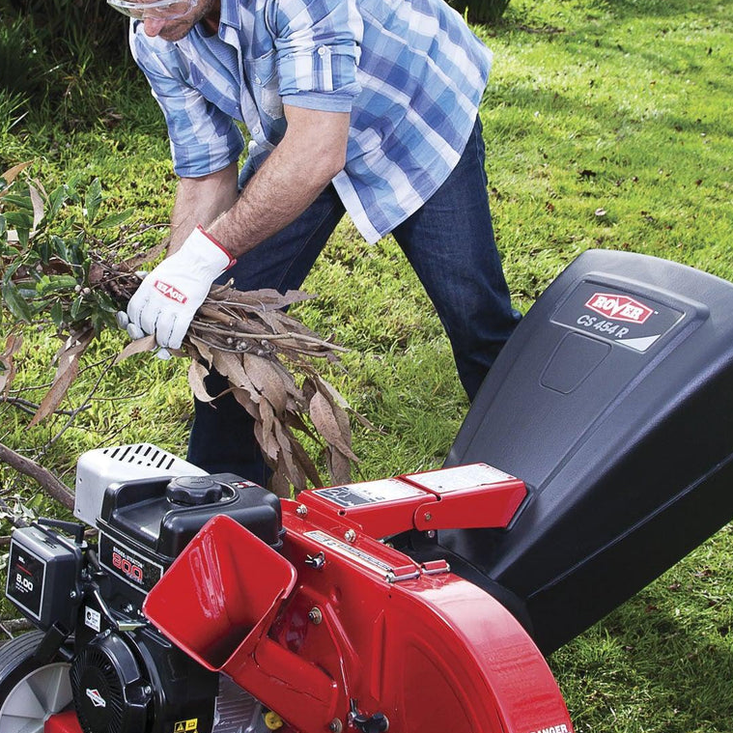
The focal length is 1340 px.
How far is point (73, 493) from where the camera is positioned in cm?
295

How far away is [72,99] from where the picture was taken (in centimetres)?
597

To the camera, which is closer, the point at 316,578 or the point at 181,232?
the point at 316,578

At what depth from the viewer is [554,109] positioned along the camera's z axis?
696 cm

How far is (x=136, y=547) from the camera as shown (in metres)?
2.14

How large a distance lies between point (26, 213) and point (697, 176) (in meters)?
4.42

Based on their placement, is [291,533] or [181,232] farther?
[181,232]

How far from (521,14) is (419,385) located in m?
5.33

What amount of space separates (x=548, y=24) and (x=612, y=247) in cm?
381

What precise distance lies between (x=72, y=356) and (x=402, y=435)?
149 cm

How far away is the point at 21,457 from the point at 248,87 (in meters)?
0.99

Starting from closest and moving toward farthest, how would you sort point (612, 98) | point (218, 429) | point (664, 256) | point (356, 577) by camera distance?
1. point (356, 577)
2. point (218, 429)
3. point (664, 256)
4. point (612, 98)

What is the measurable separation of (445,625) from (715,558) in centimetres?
173

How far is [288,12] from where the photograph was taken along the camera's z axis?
259 centimetres

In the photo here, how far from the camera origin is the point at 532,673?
6.51ft

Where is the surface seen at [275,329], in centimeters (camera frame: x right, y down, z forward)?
(-18, -7, 269)

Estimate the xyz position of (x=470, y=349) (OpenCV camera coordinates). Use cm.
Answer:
(24, -4, 317)

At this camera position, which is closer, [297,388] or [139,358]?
[297,388]

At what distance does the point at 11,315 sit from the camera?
2486 millimetres

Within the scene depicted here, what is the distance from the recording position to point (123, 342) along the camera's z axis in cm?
404

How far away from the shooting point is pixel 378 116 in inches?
115

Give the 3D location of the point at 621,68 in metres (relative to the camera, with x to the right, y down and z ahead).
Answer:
(1.48, -1.74, 7.96)

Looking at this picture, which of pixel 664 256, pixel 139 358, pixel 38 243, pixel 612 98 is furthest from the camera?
pixel 612 98
